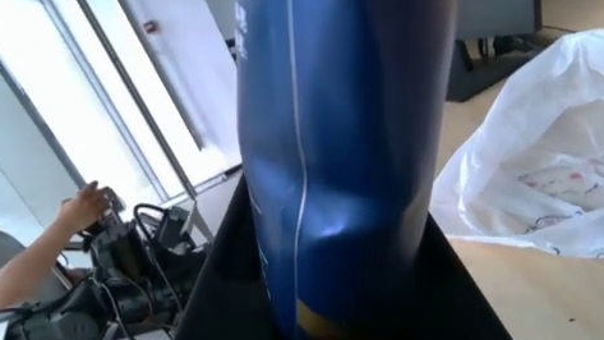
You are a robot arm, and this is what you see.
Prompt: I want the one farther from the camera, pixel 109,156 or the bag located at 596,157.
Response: Looks like pixel 109,156.

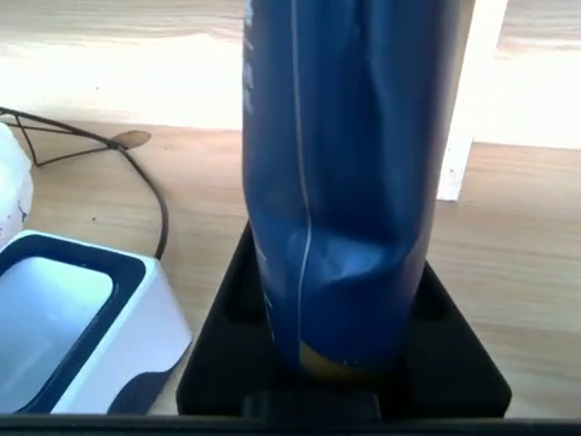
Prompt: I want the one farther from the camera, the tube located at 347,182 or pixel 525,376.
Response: Looks like pixel 525,376.

